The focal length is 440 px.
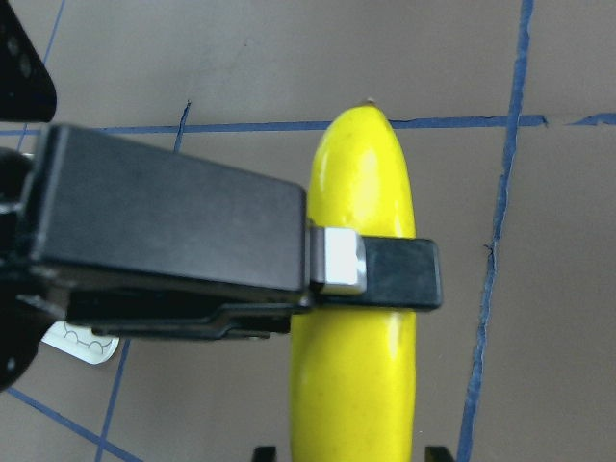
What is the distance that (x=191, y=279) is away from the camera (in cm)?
9.1

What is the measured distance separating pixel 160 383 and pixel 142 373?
3.1 centimetres

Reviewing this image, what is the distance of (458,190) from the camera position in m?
0.385

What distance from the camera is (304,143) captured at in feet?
1.569

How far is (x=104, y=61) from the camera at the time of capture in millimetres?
709

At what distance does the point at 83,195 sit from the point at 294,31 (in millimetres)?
493

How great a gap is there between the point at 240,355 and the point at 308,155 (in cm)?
22.1

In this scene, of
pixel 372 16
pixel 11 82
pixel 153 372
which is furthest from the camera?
pixel 153 372

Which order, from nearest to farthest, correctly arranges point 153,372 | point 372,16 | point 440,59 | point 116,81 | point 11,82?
1. point 11,82
2. point 440,59
3. point 372,16
4. point 153,372
5. point 116,81

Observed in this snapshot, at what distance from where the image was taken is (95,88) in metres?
0.705

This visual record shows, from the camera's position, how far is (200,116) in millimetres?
569

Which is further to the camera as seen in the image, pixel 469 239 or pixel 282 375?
pixel 282 375

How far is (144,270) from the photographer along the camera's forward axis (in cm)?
8.6

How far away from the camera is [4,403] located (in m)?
0.641

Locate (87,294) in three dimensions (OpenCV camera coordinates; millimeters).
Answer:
(-53, 15, 106)

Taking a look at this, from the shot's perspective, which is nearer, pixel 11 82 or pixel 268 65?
pixel 11 82

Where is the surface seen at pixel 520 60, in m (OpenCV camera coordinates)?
(0.182, -0.146, 0.384)

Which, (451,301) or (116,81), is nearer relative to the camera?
(451,301)

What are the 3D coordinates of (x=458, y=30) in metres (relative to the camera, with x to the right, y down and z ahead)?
(0.141, -0.187, 0.418)

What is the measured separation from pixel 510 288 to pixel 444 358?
7.7 cm

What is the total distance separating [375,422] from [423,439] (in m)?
0.268

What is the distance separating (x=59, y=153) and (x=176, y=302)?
44 mm

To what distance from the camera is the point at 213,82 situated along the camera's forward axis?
1.873ft
